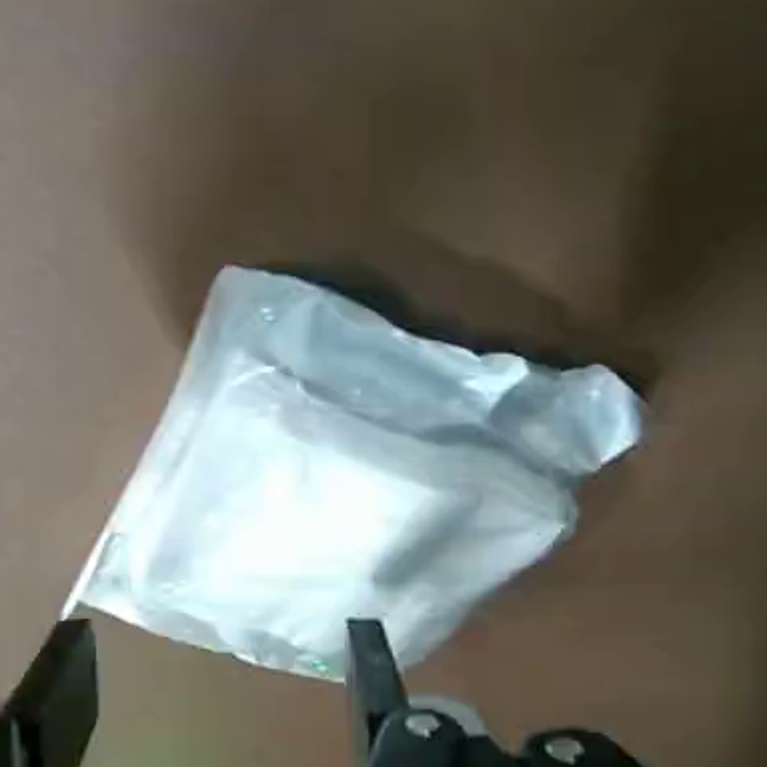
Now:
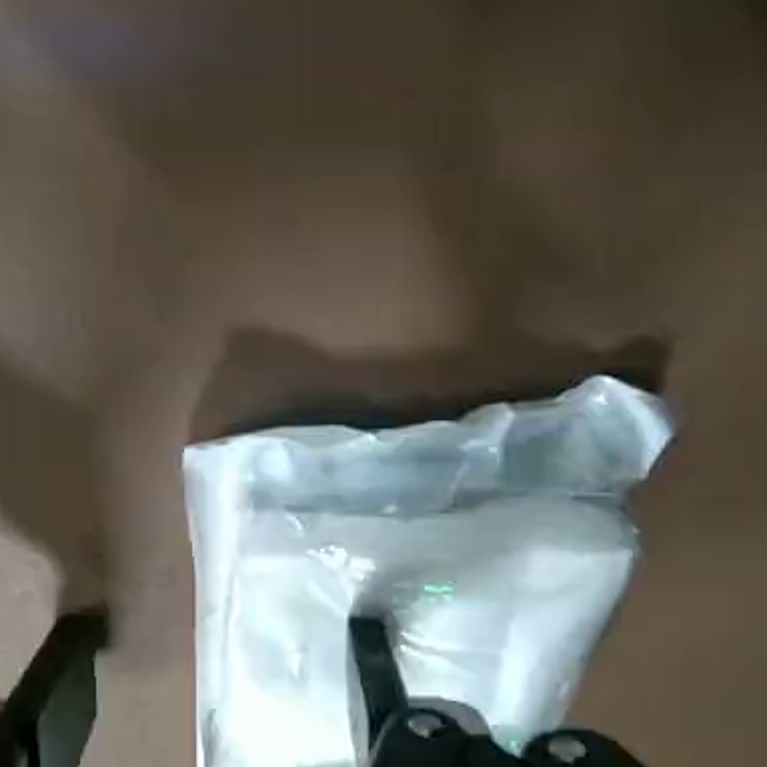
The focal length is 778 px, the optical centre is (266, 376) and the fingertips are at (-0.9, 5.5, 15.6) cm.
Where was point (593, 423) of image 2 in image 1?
[580, 404]
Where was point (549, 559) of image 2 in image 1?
[494, 508]
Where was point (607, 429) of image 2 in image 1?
[588, 414]
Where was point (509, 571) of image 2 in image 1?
[453, 507]
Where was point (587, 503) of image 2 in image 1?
[544, 473]
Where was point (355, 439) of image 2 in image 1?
[382, 329]
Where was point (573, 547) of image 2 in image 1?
[518, 505]
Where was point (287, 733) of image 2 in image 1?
[187, 586]
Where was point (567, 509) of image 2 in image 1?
[525, 471]
